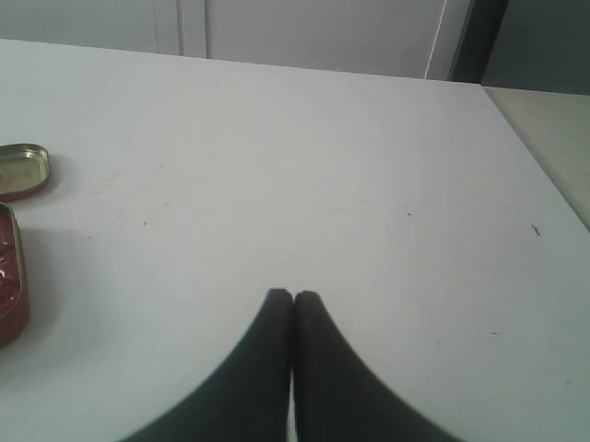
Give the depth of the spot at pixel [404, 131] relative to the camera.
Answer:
54.8 cm.
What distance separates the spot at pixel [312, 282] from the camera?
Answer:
10.8 cm.
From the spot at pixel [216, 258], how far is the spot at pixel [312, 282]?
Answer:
26.2 cm.
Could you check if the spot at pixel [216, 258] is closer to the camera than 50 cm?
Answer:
Yep.
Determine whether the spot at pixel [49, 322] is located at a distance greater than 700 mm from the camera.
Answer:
Nope.
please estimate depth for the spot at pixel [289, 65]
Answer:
79.4 cm.
